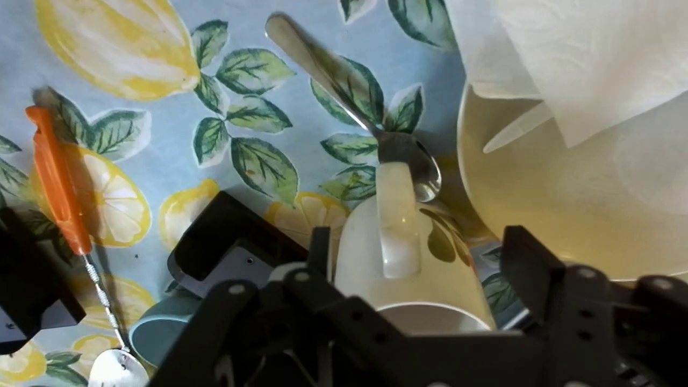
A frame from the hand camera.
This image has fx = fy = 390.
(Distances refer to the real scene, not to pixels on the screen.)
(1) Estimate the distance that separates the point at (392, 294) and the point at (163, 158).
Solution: 0.167 meters
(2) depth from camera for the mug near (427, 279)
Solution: 0.176 meters
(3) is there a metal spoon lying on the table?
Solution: yes, there's a metal spoon on the table.
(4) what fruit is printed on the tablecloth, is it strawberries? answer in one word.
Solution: lemons
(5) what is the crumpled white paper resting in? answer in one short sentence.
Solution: it's resting in the big cream bowl.
